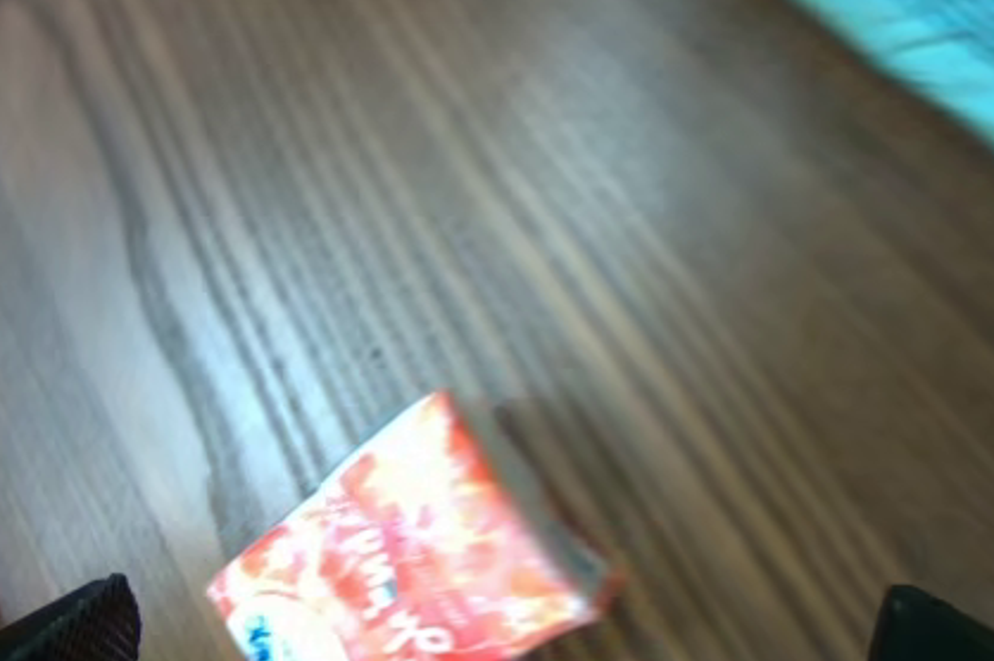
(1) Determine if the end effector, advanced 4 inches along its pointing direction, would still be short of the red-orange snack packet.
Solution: no
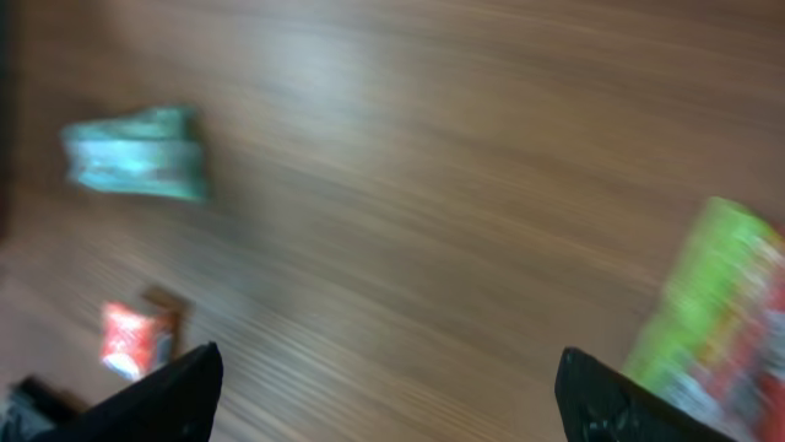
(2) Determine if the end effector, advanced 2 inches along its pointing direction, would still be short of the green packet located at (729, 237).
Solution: yes
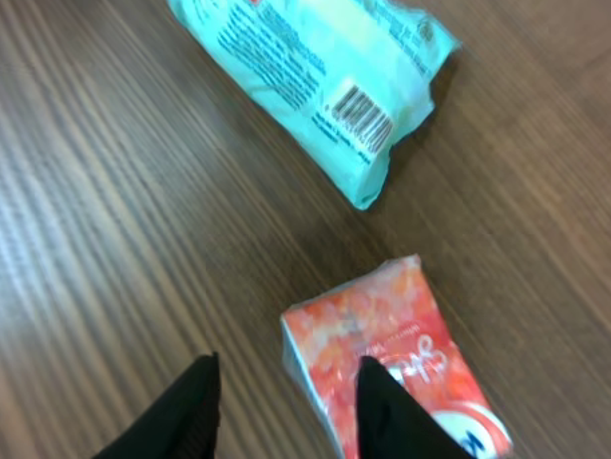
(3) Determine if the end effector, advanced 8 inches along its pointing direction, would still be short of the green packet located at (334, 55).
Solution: no
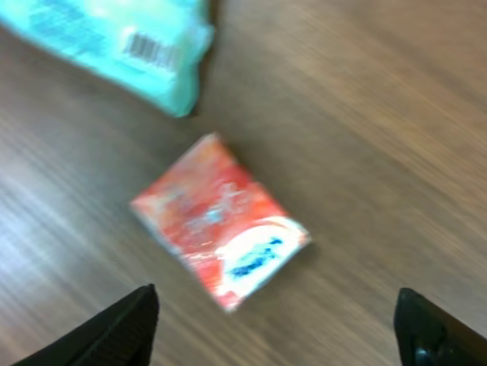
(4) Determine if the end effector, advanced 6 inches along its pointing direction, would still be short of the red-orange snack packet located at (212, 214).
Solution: no
